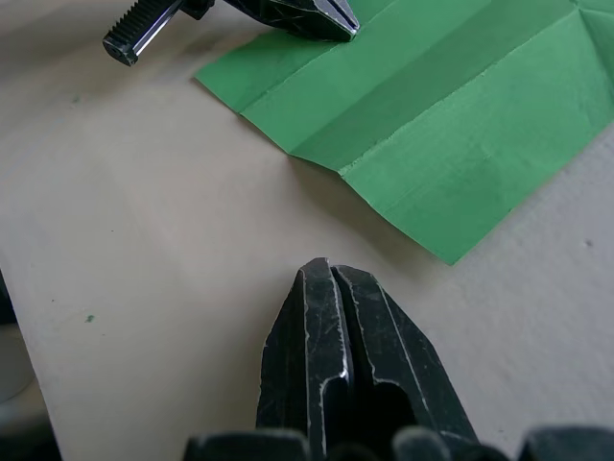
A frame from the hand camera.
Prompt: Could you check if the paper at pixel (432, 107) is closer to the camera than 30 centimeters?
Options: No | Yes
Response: Yes

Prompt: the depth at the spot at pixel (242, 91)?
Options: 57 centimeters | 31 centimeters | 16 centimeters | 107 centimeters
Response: 16 centimeters

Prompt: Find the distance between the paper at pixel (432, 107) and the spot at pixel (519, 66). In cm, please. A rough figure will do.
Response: 3 centimeters

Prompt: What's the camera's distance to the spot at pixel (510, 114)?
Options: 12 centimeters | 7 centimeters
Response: 12 centimeters

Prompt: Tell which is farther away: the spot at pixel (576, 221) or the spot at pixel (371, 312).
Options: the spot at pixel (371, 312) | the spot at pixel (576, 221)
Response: the spot at pixel (576, 221)

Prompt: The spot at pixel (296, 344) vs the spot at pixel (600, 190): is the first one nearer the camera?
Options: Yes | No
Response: Yes

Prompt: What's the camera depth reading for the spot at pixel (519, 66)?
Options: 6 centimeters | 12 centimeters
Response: 12 centimeters

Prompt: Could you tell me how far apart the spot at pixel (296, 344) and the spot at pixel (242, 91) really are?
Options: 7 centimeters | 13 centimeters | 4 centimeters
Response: 13 centimeters

